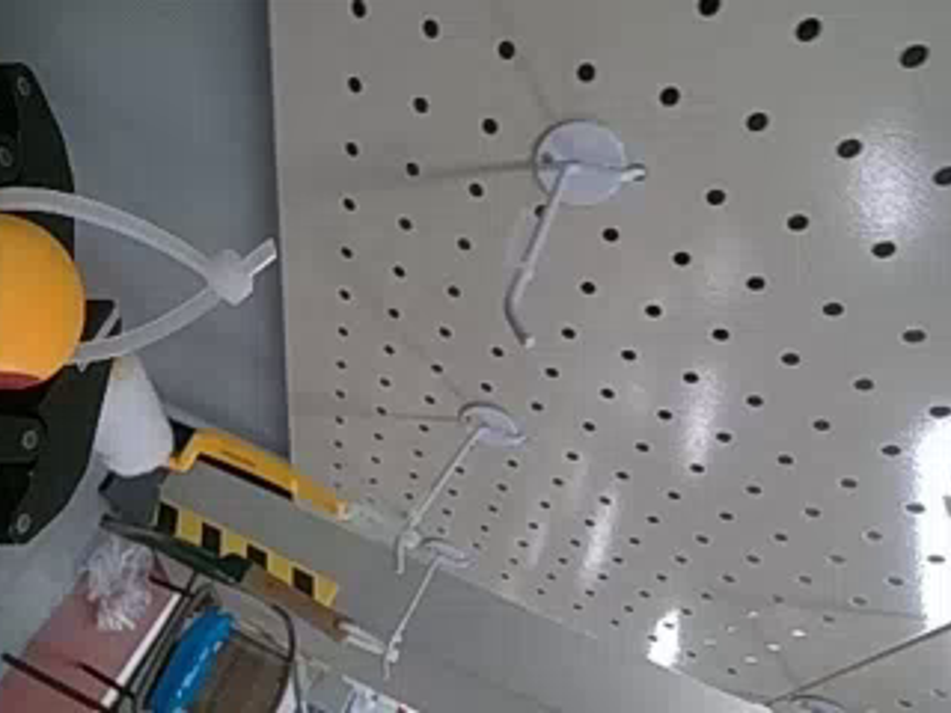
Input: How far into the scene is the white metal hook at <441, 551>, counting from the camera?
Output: About 19.9 inches
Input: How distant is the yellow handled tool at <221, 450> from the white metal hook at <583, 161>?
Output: About 9.0 inches
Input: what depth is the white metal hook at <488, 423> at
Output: About 14.6 inches
